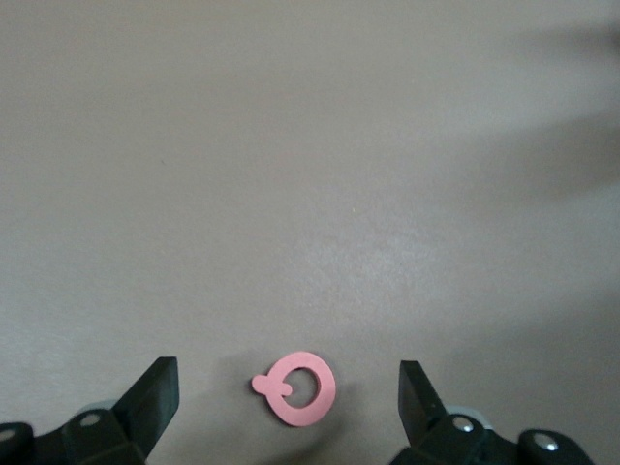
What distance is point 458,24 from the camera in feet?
0.87

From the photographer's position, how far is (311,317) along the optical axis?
189 millimetres

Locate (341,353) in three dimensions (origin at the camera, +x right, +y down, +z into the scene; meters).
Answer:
(0.014, 0.058, 0.186)

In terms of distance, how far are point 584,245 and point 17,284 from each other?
307mm

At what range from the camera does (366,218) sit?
0.21 meters

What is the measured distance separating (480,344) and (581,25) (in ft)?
0.85

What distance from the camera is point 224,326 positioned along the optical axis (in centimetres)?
18.2

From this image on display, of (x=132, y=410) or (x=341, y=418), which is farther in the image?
(x=341, y=418)

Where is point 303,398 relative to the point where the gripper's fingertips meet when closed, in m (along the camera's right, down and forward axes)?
(0.006, 0.014, 0.013)

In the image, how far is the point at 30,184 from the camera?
0.619ft

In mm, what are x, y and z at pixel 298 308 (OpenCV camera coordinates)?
(-7, 36, 190)

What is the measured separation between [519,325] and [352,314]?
0.309 feet

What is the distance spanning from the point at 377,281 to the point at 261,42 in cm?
16.5

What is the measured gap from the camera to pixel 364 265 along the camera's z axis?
0.661ft

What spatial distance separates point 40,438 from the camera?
10.3cm

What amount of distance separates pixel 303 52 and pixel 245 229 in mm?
124

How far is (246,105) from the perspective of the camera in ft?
0.72

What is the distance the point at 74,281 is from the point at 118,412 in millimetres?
90

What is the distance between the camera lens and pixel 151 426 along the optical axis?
0.13 m

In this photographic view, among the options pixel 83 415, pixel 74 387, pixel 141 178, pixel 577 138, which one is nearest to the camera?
pixel 83 415

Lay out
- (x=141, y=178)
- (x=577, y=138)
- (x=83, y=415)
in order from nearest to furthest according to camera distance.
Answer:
(x=83, y=415) < (x=141, y=178) < (x=577, y=138)

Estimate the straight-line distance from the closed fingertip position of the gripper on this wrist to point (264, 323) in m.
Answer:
0.03

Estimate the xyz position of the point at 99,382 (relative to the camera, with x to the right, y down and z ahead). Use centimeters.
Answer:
(-9.6, 6.5, 16.7)

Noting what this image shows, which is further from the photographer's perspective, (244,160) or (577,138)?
(577,138)

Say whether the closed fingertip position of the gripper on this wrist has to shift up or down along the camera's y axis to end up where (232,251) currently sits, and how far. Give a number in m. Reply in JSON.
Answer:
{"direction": "up", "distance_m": 0.055}

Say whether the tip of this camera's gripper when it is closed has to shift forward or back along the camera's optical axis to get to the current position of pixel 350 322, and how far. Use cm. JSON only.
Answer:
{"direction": "forward", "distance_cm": 2.7}

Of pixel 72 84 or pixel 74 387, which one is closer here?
pixel 74 387
